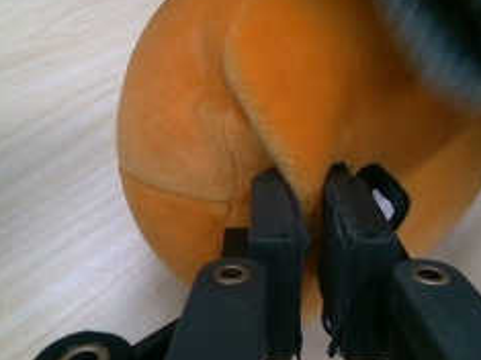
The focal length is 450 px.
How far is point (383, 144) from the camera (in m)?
0.113
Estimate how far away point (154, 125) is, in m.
0.096
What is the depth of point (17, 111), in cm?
21.8
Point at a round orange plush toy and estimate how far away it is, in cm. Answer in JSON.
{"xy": [273, 82], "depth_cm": 8.9}
